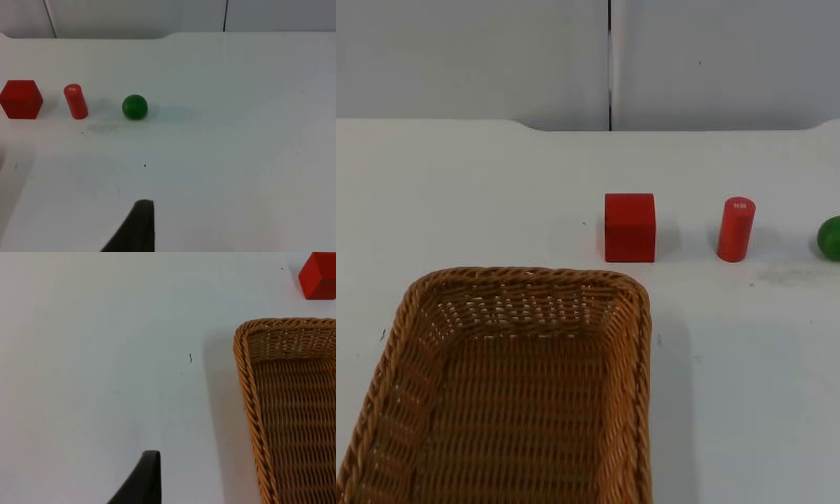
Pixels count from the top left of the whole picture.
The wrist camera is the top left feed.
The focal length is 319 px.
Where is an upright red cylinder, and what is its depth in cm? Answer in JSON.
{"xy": [76, 101], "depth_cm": 54.1}
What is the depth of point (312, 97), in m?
0.598
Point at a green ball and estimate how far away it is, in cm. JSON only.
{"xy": [134, 106], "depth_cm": 54.5}
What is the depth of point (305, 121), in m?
0.560
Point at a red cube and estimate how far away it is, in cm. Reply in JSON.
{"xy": [20, 98], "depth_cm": 54.0}
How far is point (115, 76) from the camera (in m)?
0.651
